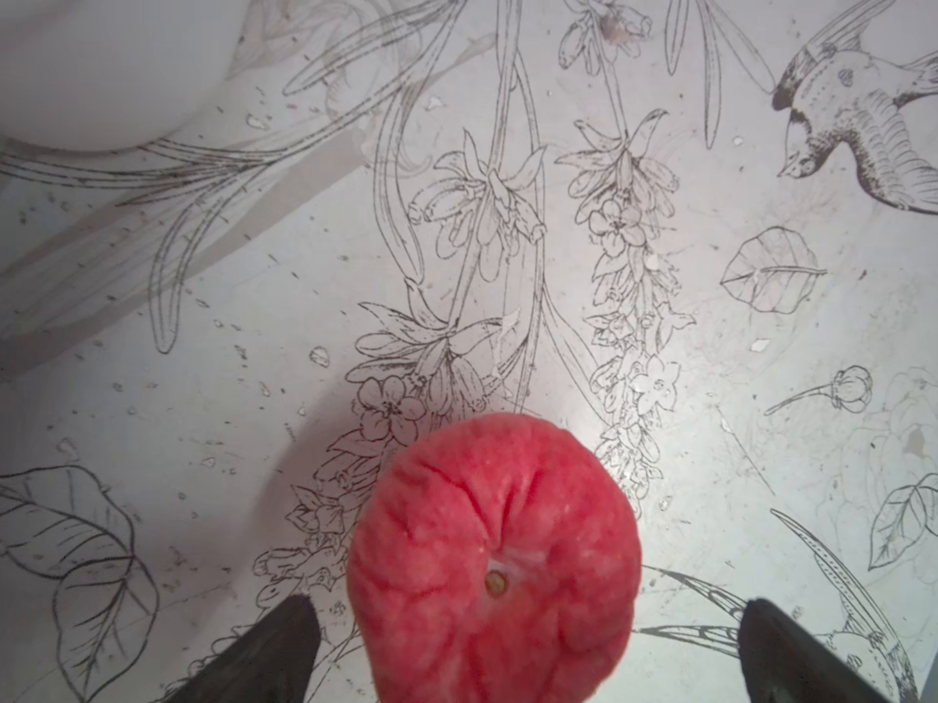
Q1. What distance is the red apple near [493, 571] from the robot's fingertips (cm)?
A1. approx. 1.5 cm

